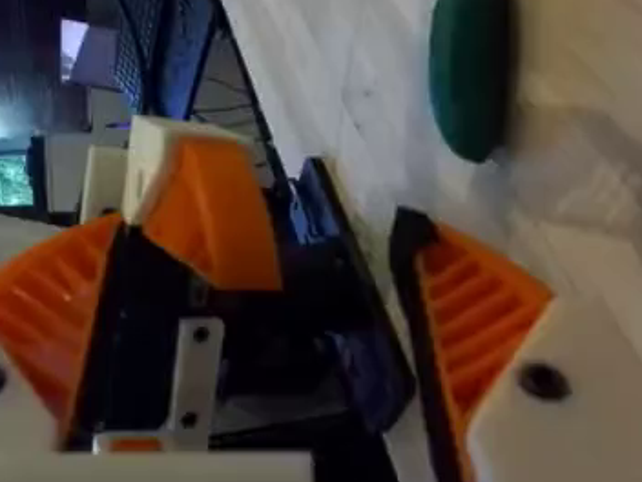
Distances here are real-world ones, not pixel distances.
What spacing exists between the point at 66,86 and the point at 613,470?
209.8 centimetres

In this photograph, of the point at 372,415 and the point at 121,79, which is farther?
the point at 121,79

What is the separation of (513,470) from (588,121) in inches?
7.64

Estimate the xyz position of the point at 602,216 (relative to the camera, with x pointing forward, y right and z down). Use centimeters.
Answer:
(26.4, 10.5, -1.0)

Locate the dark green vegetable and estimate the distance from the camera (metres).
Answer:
[469, 55], 0.292 metres

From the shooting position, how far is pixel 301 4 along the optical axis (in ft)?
1.724

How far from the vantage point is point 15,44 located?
1.814 metres

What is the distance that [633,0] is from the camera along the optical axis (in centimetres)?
24.1

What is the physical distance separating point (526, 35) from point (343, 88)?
0.621 ft

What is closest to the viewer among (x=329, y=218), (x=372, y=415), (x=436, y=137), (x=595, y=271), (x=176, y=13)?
(x=595, y=271)

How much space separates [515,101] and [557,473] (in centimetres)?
22.6

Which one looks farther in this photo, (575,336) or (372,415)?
(372,415)

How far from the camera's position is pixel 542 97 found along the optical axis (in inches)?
11.32

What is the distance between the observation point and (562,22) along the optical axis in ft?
0.893

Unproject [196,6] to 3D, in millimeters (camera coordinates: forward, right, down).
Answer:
(895, -173, -325)

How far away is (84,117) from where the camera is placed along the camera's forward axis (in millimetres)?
2074

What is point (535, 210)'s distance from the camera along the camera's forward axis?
0.298 m

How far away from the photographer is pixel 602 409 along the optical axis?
0.381 ft
